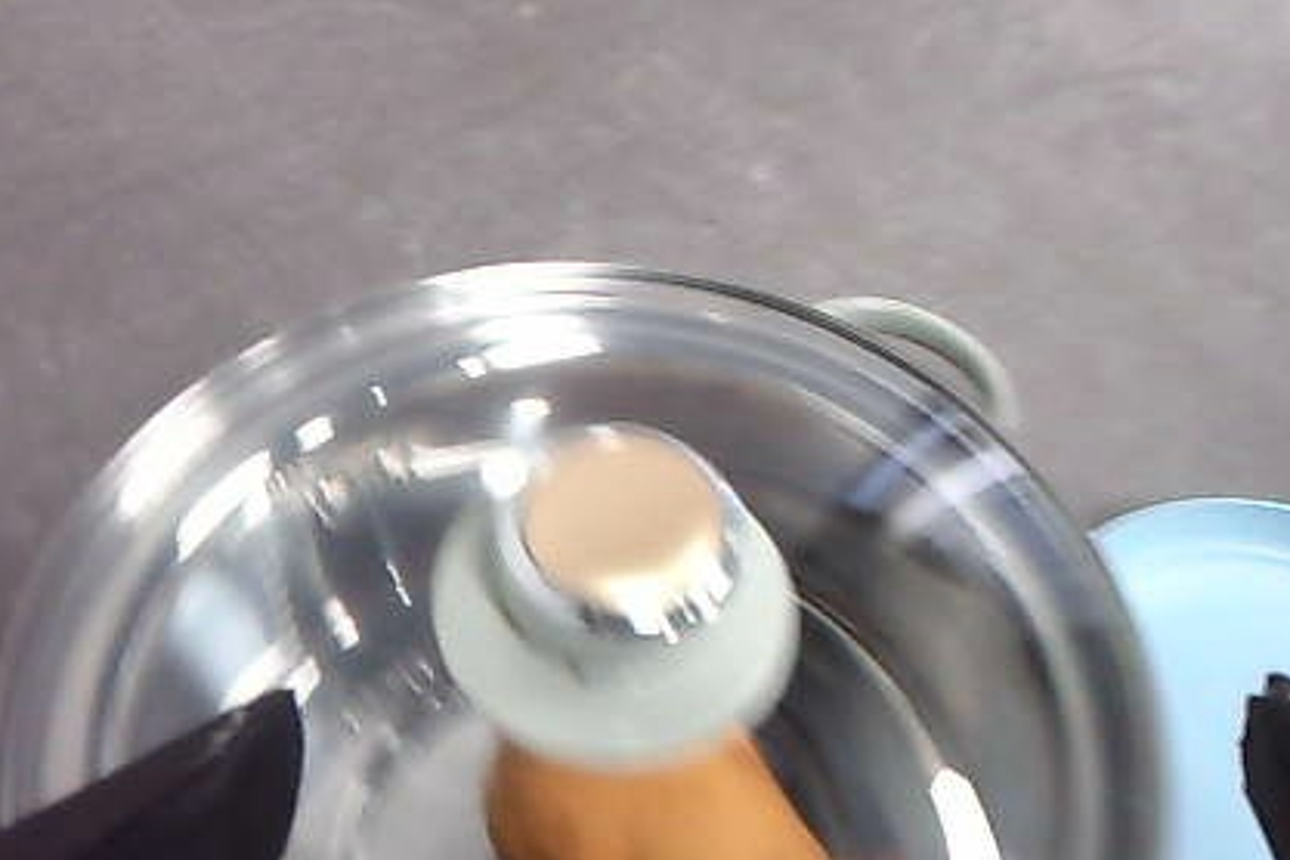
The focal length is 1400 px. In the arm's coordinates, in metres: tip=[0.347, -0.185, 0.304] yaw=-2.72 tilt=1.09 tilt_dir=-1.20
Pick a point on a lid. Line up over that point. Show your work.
Lid: at (954, 737)
Where the gripper would land: below the image
Gap right in the image ≈ 0.067 m
Gap up in the image ≈ 0.125 m
Image right, in the arm's axes = (cos(yaw), sin(yaw)) = (cos(-2.72), sin(-2.72)) = (-0.912, -0.409)
Image up, in the arm's axes = (-sin(yaw), cos(yaw)) = (0.409, -0.912)
Move = gap right * image right + gap up * image up = 0.067 * (-0.912, -0.409) + 0.125 * (0.409, -0.912) = (-0.010, -0.141) m
Goal = tip + move = (0.347, -0.185) + (-0.010, -0.141) = (0.337, -0.326) m
Distance to move = sqrt((-0.010)^2 + (-0.141)^2) = 0.141 m
Already lined up (within 0.02 m)? 0.141 >= 0.02, so no
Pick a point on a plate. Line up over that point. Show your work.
Plate: at (1242, 589)
Where the gripper would land: below the image
Gap right in the image ≈ 0.195 m
Gap up in the image ≈ 0.232 m
Image right, in the arm's axes = (cos(yaw), sin(yaw)) = (cos(-2.72), sin(-2.72)) = (-0.912, -0.409)
Image up, in the arm's axes = (-sin(yaw), cos(yaw)) = (0.409, -0.912)
Move = gap right * image right + gap up * image up = 0.195 * (-0.912, -0.409) + 0.232 * (0.409, -0.912) = (-0.083, -0.291) m
Goal = tip + move = (0.347, -0.185) + (-0.083, -0.291) = (0.264, -0.476) m
Distance to move = sqrt((-0.083)^2 + (-0.291)^2) = 0.303 m
Already lined up (within 0.02 m)? 0.303 >= 0.02, so no
